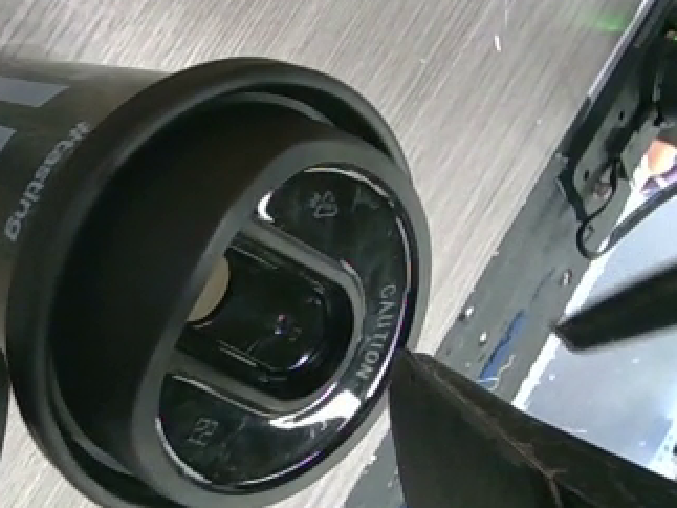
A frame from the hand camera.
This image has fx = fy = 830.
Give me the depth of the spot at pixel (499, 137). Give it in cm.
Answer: Approximately 40.4 centimetres.
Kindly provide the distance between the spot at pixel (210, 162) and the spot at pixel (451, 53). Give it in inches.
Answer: Approximately 9.5 inches.
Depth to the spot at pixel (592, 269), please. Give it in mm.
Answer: Approximately 537 millimetres.
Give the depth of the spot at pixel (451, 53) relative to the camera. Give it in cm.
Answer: Approximately 35.1 centimetres.
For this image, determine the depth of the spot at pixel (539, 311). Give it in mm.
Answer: Approximately 499 millimetres.
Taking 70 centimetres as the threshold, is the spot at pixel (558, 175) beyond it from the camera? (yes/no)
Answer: No.
